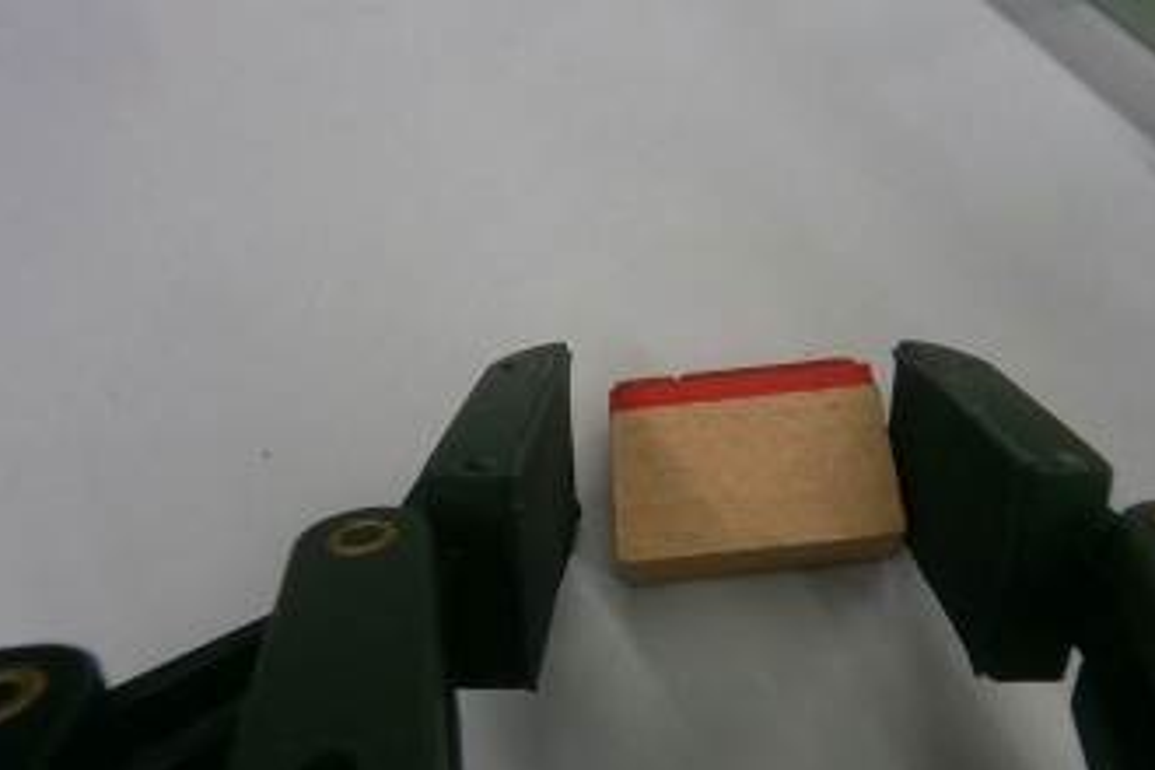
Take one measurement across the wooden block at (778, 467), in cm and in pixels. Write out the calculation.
True size ≈ 3.2 cm
Edges: (613, 484), (891, 456)
Size in pixels = √((891 - 613)² + (484 - 456)²) = 279 px
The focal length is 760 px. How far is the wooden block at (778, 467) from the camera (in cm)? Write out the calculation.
Depth = focal length × true size / size in pixels = 760 × 3.2 / 279 = 8.7 cm
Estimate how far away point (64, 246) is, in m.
0.13
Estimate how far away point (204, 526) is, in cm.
11.2
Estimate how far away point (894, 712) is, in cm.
9.6
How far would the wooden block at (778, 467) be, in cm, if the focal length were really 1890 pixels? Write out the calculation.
Depth = focal length × true size / size in pixels = 1890 × 3.2 / 279 = 21.7 cm
